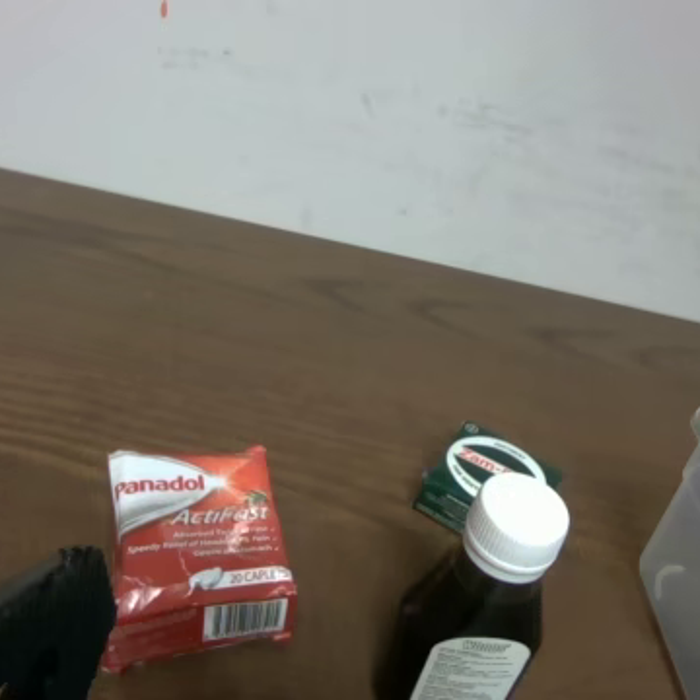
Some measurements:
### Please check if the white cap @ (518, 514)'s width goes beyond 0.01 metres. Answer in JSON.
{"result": true}

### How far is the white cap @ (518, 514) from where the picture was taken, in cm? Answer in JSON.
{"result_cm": 19}

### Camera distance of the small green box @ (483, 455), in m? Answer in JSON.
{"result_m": 0.35}

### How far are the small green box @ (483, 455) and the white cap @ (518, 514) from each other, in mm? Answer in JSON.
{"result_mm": 155}

